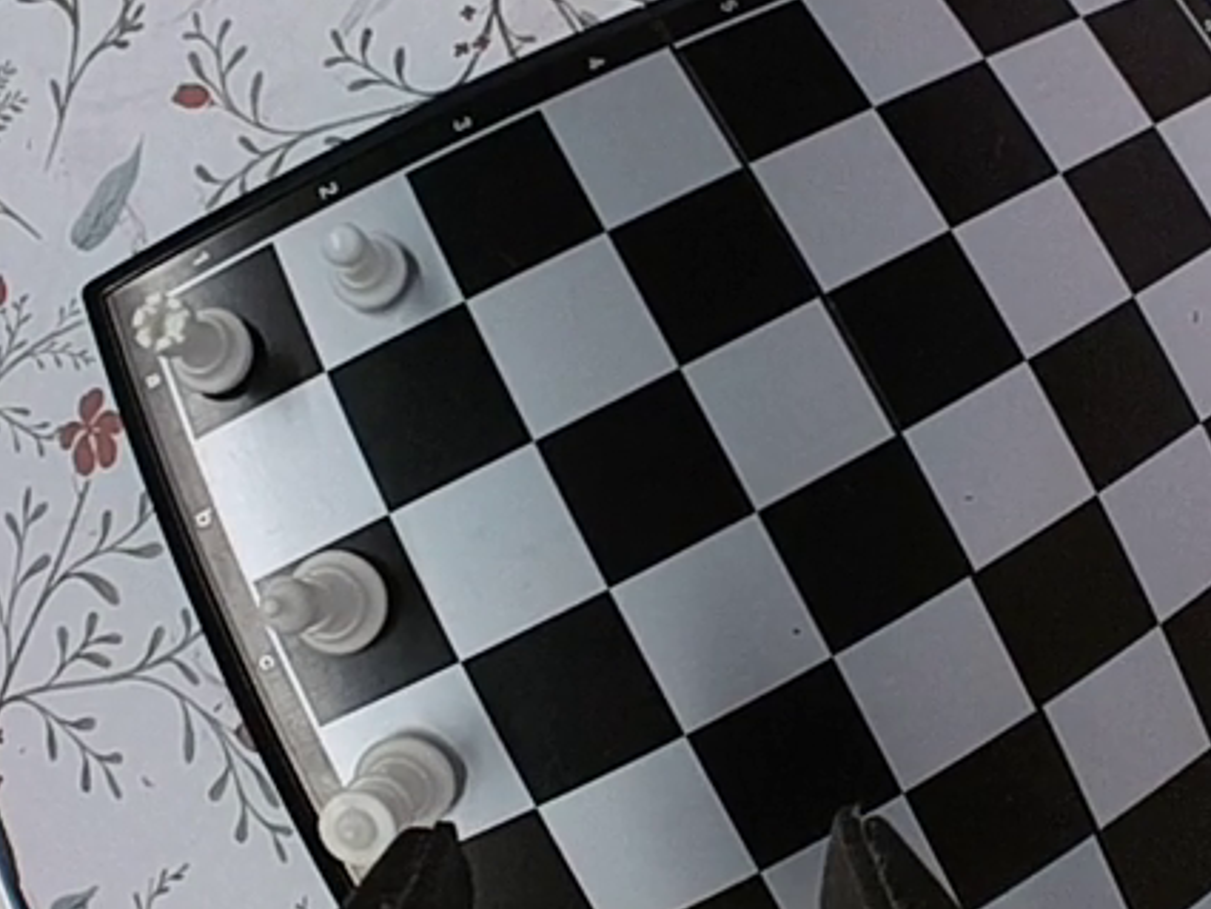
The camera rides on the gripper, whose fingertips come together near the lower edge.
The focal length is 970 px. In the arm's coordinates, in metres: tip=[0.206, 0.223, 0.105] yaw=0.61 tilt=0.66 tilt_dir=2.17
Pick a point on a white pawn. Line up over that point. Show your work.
White pawn: pixel (329, 605)
Where the gripper would land: (635, 743)
Error right in the picture ≈ -0.053 m
Error up in the picture ≈ 0.027 m
Picture right, in the arm's axes = (cos(yaw), sin(yaw)) = (cos(0.61), sin(0.61)) = (0.820, 0.573)
Picture up, in the arm's axes = (-sin(yaw), cos(yaw)) = (-0.573, 0.820)
Move = error right · picture right + error up · picture up = -0.053 · (0.820, 0.573) + 0.027 · (-0.573, 0.820) = (-0.059, -0.008) m
Goal = tip + move = (0.206, 0.223) + (-0.059, -0.008) = (0.147, 0.215) m
Length of the move = √((-0.059)² + (-0.008)²) = 0.060 m
Lined up before the move (within 0.02 m)? 0.060 ≥ 0.02, so no
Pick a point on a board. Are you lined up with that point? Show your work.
Board: pixel (893, 403)
Where the gripper would land: (635, 743)
Error right in the picture ≈ 0.052 m
Error up in the picture ≈ 0.064 m
Picture right, in the arm's axes = (cos(yaw), sin(yaw)) = (cos(0.61), sin(0.61)) = (0.820, 0.573)
Picture up, in the arm's axes = (-sin(yaw), cos(yaw)) = (-0.573, 0.820)
Move = error right · picture right + error up · picture up = 0.052 · (0.820, 0.573) + 0.064 · (-0.573, 0.820) = (0.006, 0.082) m
Goal = tip + move = (0.206, 0.223) + (0.006, 0.082) = (0.212, 0.305) m
Length of the move = √(0.006² + 0.082²) = 0.082 m
Lined up (within 0.02 m)? 0.082 ≥ 0.02, so no
